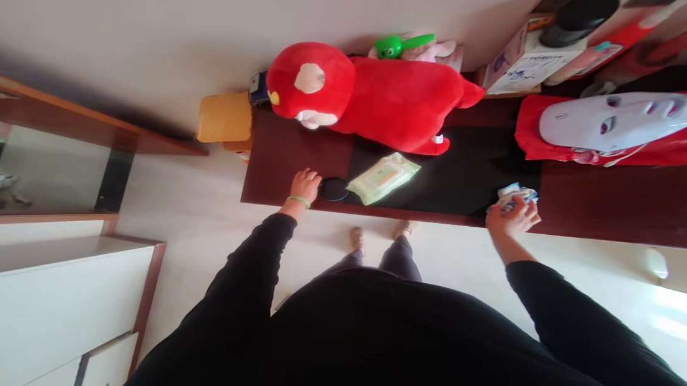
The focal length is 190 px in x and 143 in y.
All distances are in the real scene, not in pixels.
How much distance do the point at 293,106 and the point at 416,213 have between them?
0.524 meters

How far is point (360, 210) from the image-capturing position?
0.602 metres

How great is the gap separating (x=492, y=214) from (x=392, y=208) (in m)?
0.252

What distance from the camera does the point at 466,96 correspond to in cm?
48.6

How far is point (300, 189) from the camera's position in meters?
0.520

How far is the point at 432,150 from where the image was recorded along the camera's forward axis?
545 mm

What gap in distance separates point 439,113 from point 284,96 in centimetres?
34.9

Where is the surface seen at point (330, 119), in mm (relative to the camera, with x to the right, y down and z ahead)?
(-34, -243, 483)

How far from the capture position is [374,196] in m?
0.542

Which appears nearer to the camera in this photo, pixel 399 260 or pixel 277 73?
pixel 277 73

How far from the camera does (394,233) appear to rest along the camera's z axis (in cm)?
134.2

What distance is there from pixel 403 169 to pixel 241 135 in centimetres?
63.3

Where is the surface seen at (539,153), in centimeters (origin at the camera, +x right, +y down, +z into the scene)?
(52.7, -14.1, 56.8)

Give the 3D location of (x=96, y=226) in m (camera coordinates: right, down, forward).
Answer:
(-1.960, 0.352, 1.368)

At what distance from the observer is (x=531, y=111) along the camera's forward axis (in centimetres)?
58.9

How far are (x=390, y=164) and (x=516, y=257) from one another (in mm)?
386

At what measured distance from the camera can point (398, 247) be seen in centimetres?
82.4

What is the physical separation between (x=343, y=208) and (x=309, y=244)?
0.771 metres

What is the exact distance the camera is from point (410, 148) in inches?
20.88

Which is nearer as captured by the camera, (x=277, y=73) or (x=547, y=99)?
(x=277, y=73)
